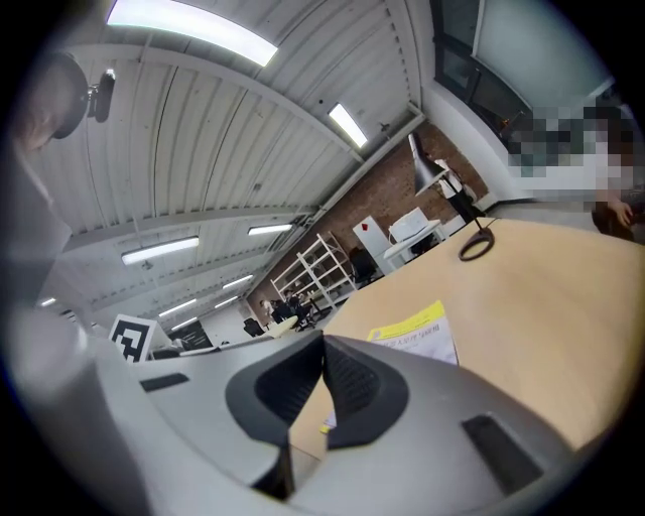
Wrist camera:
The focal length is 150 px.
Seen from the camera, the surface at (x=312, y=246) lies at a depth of 4.10 m.
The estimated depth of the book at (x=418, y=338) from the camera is 0.22 m.
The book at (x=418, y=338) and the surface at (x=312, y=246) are 3.92 m apart.
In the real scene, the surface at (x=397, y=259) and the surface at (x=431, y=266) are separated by 2.75 m, point to point.
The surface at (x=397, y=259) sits 3.09 m from the camera.
